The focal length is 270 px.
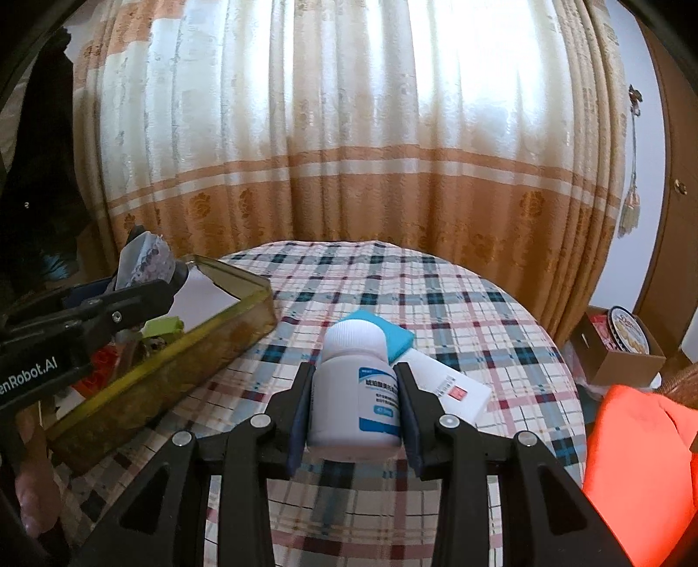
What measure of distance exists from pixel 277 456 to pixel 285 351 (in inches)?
7.54

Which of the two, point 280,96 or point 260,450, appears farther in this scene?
point 280,96

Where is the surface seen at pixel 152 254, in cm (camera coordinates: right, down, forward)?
(-10.2, -2.3, 10.9)

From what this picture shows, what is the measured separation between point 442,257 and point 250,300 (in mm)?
520

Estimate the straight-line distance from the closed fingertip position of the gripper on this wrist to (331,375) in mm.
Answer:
35

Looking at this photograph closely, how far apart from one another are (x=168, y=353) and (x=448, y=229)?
0.608m

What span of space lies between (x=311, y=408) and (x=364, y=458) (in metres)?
0.028

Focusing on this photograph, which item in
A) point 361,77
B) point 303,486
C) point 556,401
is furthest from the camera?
point 361,77

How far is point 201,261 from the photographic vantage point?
34.7cm

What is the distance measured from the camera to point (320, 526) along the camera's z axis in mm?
112

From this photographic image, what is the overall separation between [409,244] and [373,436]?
1.853ft

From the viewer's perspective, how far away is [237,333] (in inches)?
9.29

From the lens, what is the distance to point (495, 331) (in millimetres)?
250

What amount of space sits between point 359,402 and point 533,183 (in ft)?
2.507

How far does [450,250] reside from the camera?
0.631 meters

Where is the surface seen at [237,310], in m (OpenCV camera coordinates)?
(-0.104, 0.009, 0.229)

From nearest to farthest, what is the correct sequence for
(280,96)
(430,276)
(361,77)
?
1. (430,276)
2. (361,77)
3. (280,96)

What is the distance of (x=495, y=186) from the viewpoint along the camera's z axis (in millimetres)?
560

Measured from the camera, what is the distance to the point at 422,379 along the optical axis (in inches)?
7.11

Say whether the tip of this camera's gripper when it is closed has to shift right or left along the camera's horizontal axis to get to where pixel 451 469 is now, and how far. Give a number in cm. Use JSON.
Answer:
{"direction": "right", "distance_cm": 2.5}

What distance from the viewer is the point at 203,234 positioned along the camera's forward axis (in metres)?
0.726

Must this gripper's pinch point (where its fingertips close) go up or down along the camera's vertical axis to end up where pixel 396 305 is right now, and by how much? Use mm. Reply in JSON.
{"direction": "up", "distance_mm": 31}

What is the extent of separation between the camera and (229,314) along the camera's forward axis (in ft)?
0.727

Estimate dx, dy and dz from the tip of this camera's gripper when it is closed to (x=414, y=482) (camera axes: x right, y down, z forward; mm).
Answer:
(37, 75, 5)

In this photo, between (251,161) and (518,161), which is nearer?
(518,161)

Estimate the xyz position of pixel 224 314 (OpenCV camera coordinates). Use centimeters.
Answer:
(-11.2, 1.2, 21.7)

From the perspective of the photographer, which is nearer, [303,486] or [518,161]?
[303,486]
